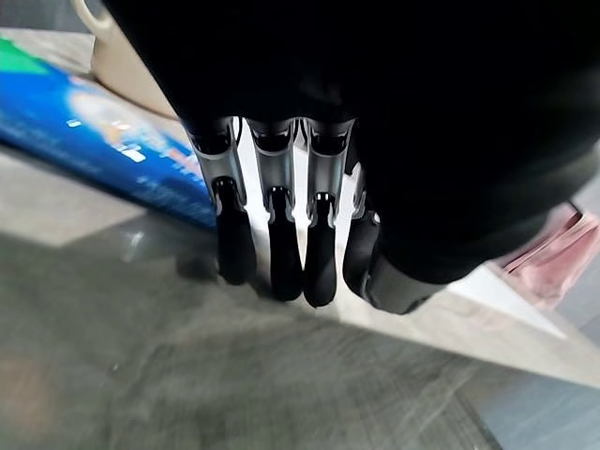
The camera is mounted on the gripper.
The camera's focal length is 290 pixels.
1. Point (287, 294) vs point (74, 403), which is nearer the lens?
Point (74, 403)
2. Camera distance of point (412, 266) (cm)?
8.4 centimetres
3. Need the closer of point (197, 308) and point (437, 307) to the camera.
Point (197, 308)
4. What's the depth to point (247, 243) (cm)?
14.1 centimetres
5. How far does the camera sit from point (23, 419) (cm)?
7.0 centimetres
